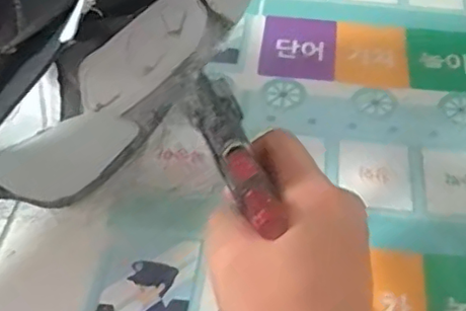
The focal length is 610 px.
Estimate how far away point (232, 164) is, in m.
0.292
